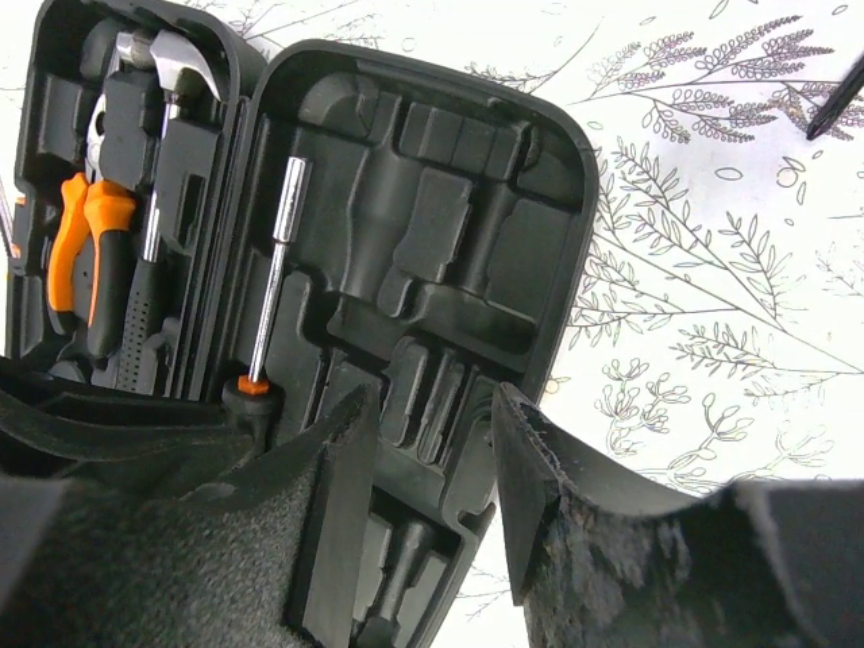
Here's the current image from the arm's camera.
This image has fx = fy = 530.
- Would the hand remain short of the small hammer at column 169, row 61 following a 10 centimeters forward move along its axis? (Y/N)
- Y.
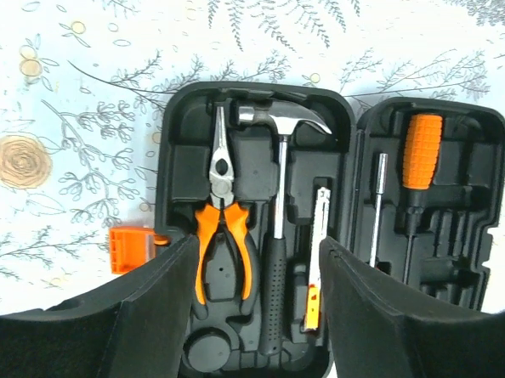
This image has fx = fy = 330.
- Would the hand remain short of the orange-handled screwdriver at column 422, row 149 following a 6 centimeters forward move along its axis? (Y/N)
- Y.
